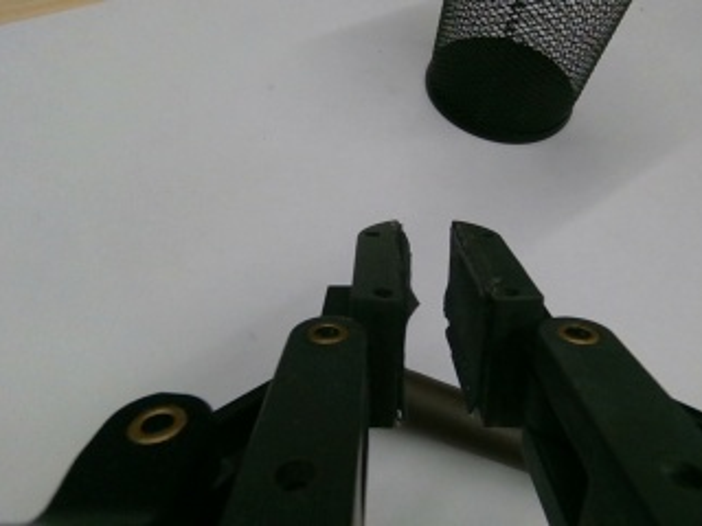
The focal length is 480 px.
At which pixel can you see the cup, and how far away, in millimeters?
(521, 66), 206 millimeters

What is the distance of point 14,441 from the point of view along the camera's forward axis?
0.16m

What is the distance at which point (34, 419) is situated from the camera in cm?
16.5

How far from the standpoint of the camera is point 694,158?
243 mm

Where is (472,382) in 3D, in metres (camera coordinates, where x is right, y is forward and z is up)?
(0.023, 0.086, -0.022)

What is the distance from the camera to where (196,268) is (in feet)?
0.65

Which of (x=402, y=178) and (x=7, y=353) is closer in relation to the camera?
(x=7, y=353)

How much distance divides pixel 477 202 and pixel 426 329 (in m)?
0.07

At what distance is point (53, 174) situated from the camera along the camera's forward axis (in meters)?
0.22

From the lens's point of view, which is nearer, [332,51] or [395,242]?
[395,242]

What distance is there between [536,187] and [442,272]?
2.84 inches

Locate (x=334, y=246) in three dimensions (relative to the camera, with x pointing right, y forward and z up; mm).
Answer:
(-6, 205, 7)

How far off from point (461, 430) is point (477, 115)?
0.16 meters

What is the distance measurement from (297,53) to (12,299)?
18.3cm

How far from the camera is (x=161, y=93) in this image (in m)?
0.25

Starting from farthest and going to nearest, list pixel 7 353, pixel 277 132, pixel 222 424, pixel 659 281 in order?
pixel 277 132
pixel 659 281
pixel 7 353
pixel 222 424

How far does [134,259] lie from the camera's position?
19.8cm

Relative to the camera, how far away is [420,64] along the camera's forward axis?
271mm
